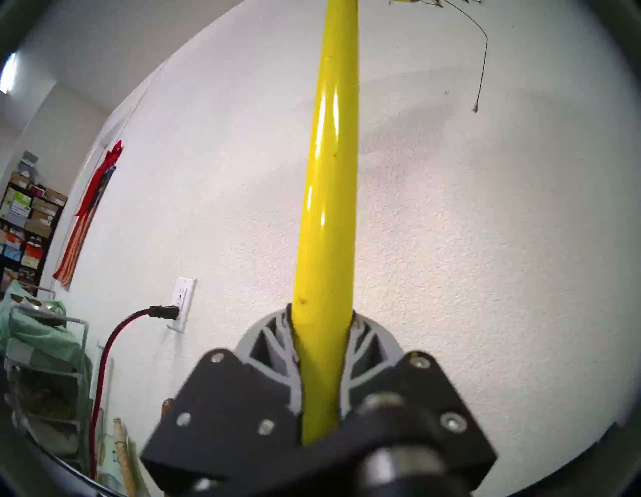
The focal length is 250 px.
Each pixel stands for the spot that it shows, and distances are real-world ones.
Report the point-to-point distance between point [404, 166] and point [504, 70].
around 24.7 cm

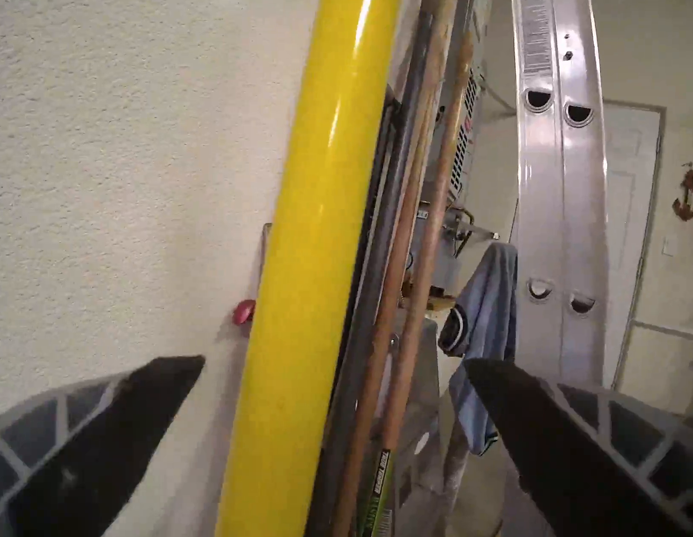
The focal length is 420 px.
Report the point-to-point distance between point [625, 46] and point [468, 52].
around 211.3 cm

